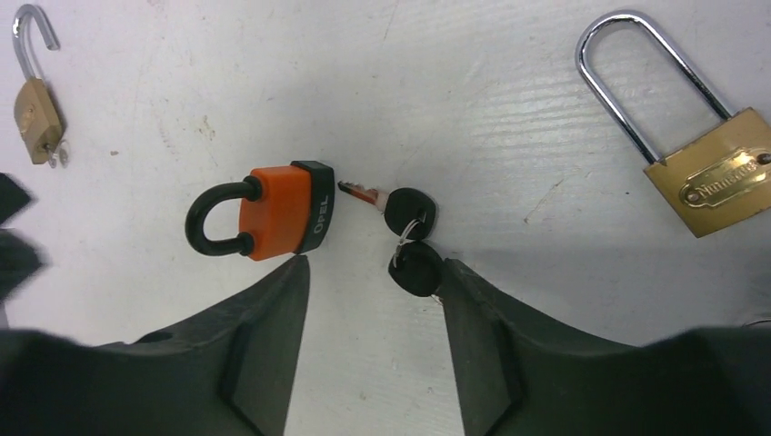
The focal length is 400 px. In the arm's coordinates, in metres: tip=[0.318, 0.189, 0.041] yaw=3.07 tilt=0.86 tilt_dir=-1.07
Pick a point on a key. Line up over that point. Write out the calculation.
Key: pixel (405, 206)
Spot straight below the gripper: (409, 249)
Offset right in the picture ≈ -0.003 m
Offset up in the picture ≈ 0.019 m
Picture right, in the arm's axes = (cos(yaw), sin(yaw)) = (cos(3.07), sin(3.07)) = (-0.997, 0.072)
Picture up, in the arm's axes = (-sin(yaw), cos(yaw)) = (-0.072, -0.997)
Move = offset right · picture right + offset up · picture up = -0.003 · (-0.997, 0.072) + 0.019 · (-0.072, -0.997) = (0.002, -0.019) m
New position = tip + move = (0.318, 0.189) + (0.002, -0.019) = (0.320, 0.170) m
Distance to move = √(0.002² + (-0.019)²) = 0.019 m
Lined up already (within 0.02 m)? 0.019 < 0.02, so yes
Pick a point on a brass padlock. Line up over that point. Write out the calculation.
Brass padlock: pixel (710, 177)
Spot straight below the gripper: (409, 249)
Offset right in the picture ≈ 0.100 m
Offset up in the picture ≈ 0.036 m
Picture right, in the arm's axes = (cos(yaw), sin(yaw)) = (cos(3.07), sin(3.07)) = (-0.997, 0.072)
Picture up, in the arm's axes = (-sin(yaw), cos(yaw)) = (-0.072, -0.997)
Move = offset right · picture right + offset up · picture up = 0.100 · (-0.997, 0.072) + 0.036 · (-0.072, -0.997) = (-0.102, -0.029) m
New position = tip + move = (0.318, 0.189) + (-0.102, -0.029) = (0.216, 0.160) m
Distance to move = √((-0.102)² + (-0.029)²) = 0.106 m
Lined up already (within 0.02 m)? 0.106 ≥ 0.02, so no
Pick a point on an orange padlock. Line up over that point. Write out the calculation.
Orange padlock: pixel (285, 194)
Spot straight below the gripper: (409, 249)
Offset right in the picture ≈ -0.050 m
Offset up in the picture ≈ 0.023 m
Picture right, in the arm's axes = (cos(yaw), sin(yaw)) = (cos(3.07), sin(3.07)) = (-0.997, 0.072)
Picture up, in the arm's axes = (-sin(yaw), cos(yaw)) = (-0.072, -0.997)
Move = offset right · picture right + offset up · picture up = -0.050 · (-0.997, 0.072) + 0.023 · (-0.072, -0.997) = (0.048, -0.027) m
New position = tip + move = (0.318, 0.189) + (0.048, -0.027) = (0.366, 0.162) m
Distance to move = √(0.048² + (-0.027)²) = 0.055 m
Lined up already (within 0.02 m)? 0.055 ≥ 0.02, so no
